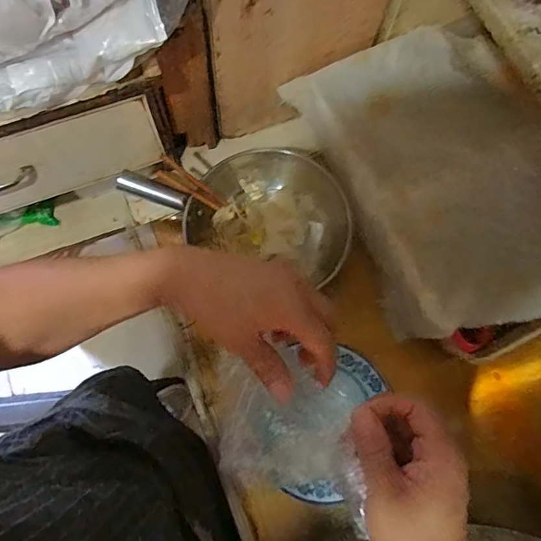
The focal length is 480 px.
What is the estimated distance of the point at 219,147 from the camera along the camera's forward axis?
0.771 metres

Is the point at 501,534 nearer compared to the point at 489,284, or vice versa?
the point at 501,534

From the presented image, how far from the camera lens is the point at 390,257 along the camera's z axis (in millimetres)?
590

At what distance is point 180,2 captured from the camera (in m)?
0.447

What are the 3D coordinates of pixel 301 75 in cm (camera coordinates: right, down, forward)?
(4.3, -27.7, 66.3)

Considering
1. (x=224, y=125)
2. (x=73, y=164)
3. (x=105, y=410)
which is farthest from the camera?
(x=224, y=125)

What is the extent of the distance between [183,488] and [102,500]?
13.9cm

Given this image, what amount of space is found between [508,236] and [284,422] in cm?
39.6

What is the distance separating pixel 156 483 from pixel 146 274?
0.737 feet

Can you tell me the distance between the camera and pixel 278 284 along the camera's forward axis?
0.355 metres

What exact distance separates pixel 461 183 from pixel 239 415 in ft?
1.365

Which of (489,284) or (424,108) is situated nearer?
(489,284)

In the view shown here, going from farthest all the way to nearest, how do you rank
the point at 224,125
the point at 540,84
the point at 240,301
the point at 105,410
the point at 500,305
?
the point at 224,125 → the point at 500,305 → the point at 105,410 → the point at 540,84 → the point at 240,301

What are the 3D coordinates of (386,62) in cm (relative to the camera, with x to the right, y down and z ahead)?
(16.2, -29.3, 66.2)

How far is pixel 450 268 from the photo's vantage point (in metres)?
0.584

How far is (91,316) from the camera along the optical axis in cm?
35.4

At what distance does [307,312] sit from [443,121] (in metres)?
0.422

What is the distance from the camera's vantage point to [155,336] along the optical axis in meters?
1.443

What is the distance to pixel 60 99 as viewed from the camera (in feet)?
1.640

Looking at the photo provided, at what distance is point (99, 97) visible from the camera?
0.517 m

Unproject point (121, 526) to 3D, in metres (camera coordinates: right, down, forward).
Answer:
(-0.112, 0.188, 0.372)

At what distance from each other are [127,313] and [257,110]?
1.515 ft

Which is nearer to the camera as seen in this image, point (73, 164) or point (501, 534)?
point (501, 534)
